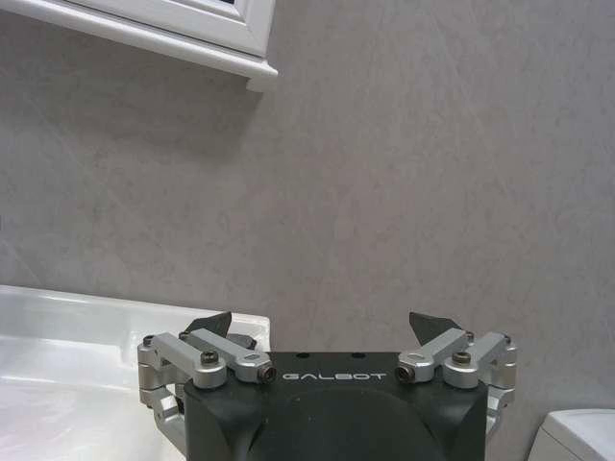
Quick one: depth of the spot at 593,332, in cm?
82.8

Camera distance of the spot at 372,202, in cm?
65.8

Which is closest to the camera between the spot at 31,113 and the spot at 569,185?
spot at 31,113

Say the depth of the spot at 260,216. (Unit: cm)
62.1

